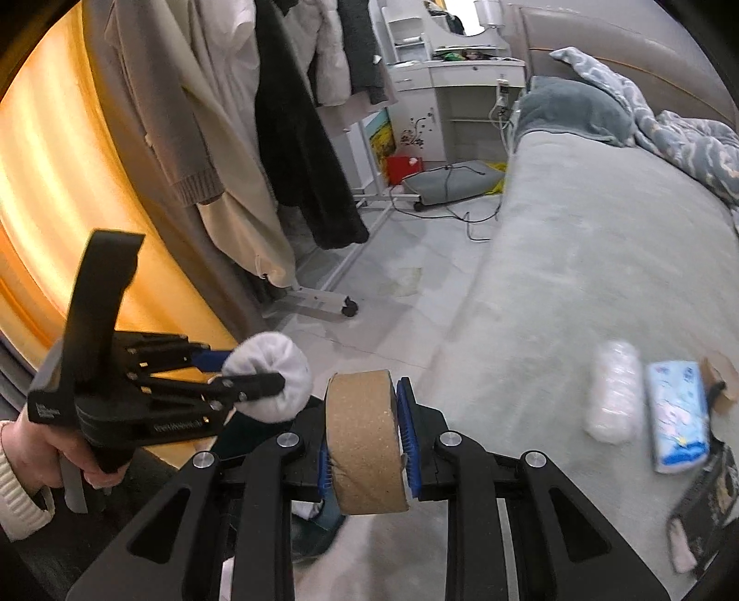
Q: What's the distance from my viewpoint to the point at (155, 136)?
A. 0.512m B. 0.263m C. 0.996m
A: B.
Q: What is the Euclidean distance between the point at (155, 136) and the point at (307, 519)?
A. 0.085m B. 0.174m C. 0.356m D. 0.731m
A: D.
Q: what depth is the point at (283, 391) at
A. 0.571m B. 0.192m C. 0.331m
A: B.
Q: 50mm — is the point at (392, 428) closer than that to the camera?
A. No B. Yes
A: A.
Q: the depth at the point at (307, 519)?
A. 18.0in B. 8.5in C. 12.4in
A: A.
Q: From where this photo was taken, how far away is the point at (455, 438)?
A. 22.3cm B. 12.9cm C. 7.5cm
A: C.
